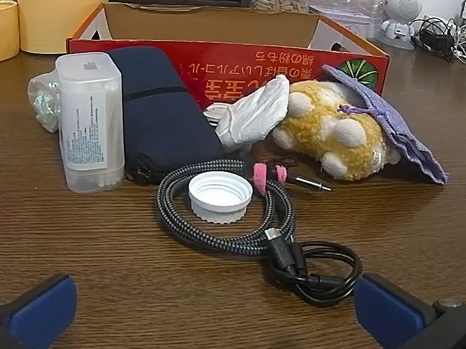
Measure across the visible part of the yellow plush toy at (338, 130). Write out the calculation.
True size ≈ 9.9 cm
Opposite edges: (288, 102), (395, 162)
Size in pixels = √((395 − 288)² + (162 − 102)²) = 123 px
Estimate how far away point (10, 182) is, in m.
0.30
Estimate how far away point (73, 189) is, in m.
0.30
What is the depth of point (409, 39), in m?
0.87
